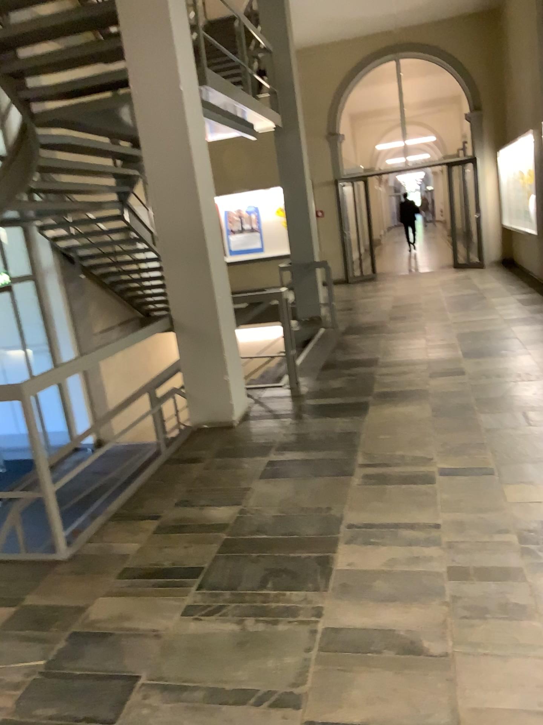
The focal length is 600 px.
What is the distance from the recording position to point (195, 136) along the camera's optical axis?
14.2ft

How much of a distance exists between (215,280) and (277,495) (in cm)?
183

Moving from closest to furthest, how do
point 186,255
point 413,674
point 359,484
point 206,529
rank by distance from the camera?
1. point 413,674
2. point 206,529
3. point 359,484
4. point 186,255

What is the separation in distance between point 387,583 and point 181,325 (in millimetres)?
2680

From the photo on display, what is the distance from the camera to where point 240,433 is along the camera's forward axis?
4.41 meters

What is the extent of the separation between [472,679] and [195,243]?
3297mm

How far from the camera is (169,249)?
171 inches

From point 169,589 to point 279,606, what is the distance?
520mm

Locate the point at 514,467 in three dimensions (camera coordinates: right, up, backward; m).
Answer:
(1.32, -0.58, -3.28)

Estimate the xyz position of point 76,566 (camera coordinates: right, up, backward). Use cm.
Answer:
(-93, -98, -286)

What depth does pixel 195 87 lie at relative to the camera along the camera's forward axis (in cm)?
441

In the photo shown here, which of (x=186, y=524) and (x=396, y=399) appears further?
(x=396, y=399)

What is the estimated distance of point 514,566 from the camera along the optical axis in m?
2.41

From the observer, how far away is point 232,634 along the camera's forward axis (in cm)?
223

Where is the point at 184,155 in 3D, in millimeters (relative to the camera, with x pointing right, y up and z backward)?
(-629, 1448, -4258)

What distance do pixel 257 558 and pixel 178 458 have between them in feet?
4.89

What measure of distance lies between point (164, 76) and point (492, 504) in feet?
11.4

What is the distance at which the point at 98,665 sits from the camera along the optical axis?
85.3 inches

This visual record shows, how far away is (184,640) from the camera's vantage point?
2.24m

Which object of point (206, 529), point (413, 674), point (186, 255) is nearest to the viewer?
point (413, 674)

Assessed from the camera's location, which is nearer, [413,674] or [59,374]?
[413,674]

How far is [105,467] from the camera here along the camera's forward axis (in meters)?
3.75
